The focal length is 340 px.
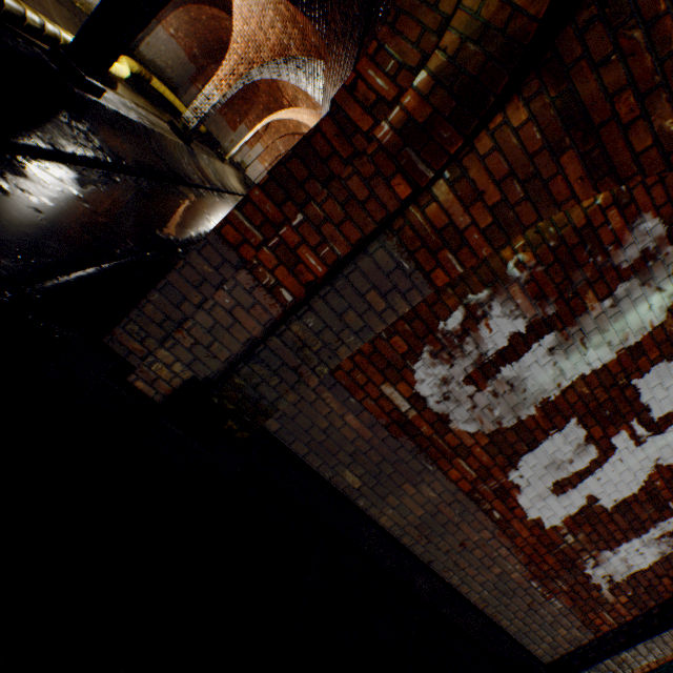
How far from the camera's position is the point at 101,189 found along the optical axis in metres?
5.09

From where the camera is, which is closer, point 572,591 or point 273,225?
point 273,225

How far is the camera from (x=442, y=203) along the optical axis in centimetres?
183

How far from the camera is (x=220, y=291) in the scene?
2.05 meters

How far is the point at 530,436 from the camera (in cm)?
272

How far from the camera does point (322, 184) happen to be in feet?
6.64

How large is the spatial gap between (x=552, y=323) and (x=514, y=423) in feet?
2.75

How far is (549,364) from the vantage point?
2.50 m

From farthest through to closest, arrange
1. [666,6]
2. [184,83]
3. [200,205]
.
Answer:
[184,83] > [200,205] > [666,6]

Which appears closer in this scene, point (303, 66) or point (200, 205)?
point (200, 205)

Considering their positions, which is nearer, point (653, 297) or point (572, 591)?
point (653, 297)

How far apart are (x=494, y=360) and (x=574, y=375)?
67 cm

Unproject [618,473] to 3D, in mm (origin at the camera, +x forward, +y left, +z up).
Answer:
(2926, -2455, -1193)

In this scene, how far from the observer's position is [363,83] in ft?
6.02

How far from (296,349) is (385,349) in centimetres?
65

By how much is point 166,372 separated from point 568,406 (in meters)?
2.98

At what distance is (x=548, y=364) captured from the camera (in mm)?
2496

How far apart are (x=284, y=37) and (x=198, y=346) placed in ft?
34.5

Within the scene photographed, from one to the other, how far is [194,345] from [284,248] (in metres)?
0.86

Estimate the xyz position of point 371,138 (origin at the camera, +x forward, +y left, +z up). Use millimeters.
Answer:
(1818, -190, 1071)

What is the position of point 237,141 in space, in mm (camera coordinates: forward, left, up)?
(14977, 4423, 8682)

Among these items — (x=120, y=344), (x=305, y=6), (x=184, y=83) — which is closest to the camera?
(x=120, y=344)

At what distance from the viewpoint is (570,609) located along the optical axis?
11.7 ft
